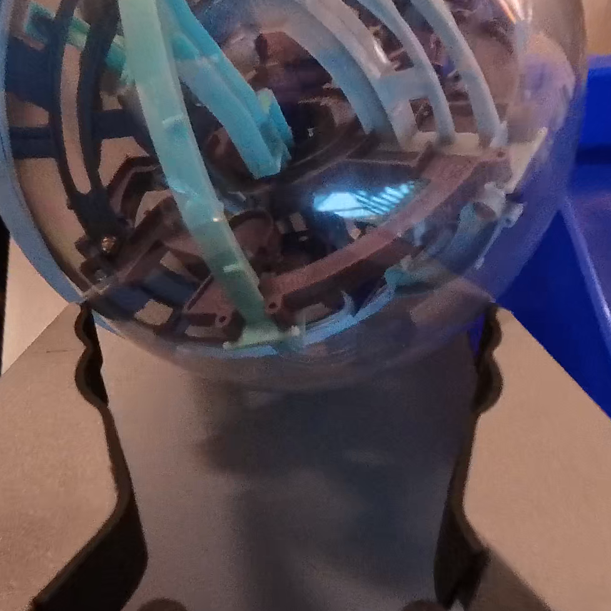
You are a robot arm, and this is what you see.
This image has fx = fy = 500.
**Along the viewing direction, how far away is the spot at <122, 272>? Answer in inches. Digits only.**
4.3

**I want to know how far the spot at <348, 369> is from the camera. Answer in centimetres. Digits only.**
12.0

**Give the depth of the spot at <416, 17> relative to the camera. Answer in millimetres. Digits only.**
98

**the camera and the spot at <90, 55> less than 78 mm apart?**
no

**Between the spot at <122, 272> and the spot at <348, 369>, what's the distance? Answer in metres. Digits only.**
0.056

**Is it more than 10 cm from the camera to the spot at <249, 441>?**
yes

